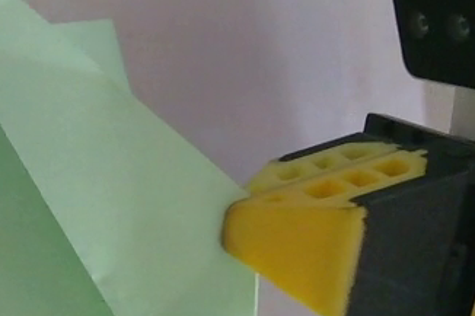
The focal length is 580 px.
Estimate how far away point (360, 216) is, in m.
0.149
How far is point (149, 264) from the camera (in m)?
0.162
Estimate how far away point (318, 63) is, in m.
0.419
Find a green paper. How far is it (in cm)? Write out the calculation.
Pixel: (137, 200)
Edges: (74, 248), (209, 163)
Apparent span = sqrt((209 - 74)**2 + (248 - 163)**2) = 160 px
True span ~ 4.4 cm
Distance from the camera = focal length * true span / apparent span = 580 * 4.4 / 160 = 15.9 cm
